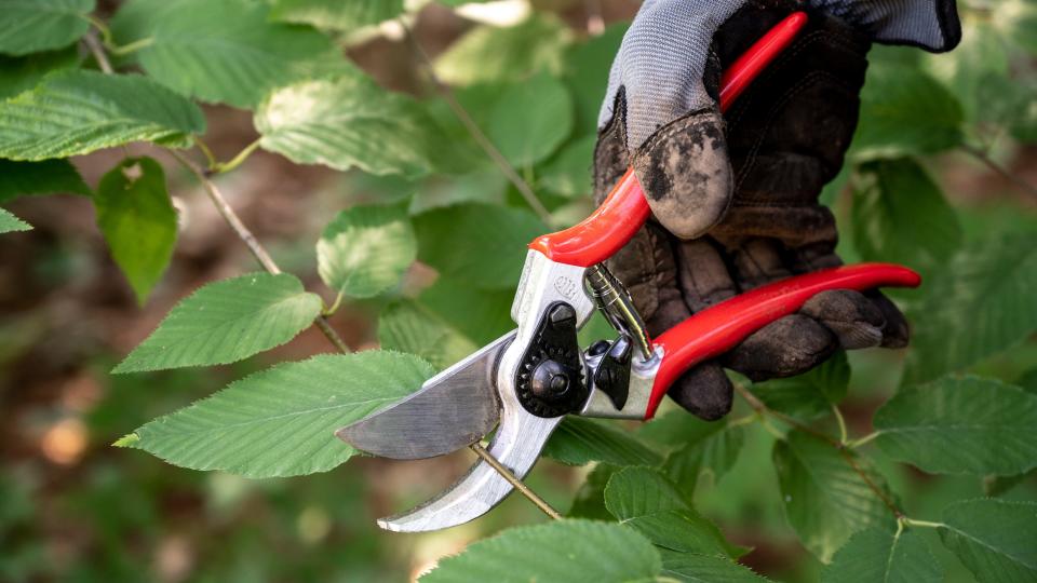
Question: How far away from the viewer does the pruning shears sit, in inches?
Answer: 17.6

Question: Depth estimate for the metal blade seen at (482,476), please. Answer in inches.
Answer: 17.6

Question: distance from the red handle seen at (757,315) to the red plastic grip seen at (629,189), in inches?
Answer: 2.6

Question: Say whether the red plastic grip seen at (629,189) is located less than 10in from the camera that shot this. Write 1 for yes and 0 for no.
Answer: 0

